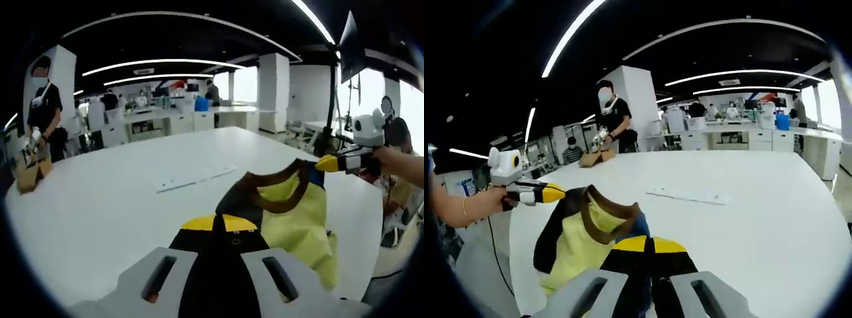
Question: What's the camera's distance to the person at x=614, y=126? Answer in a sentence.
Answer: From the look of it, the person at x=614, y=126 is 158 centimeters from the camera.

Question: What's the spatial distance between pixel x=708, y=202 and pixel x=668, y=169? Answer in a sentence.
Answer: The actual distance between pixel x=708, y=202 and pixel x=668, y=169 is close to 37 centimeters.

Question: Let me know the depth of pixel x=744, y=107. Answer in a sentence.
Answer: From where the picture was taken, pixel x=744, y=107 is about 408 centimeters away.

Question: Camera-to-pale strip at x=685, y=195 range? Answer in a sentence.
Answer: The camera sees the pale strip at x=685, y=195 at a depth of 45 centimeters.

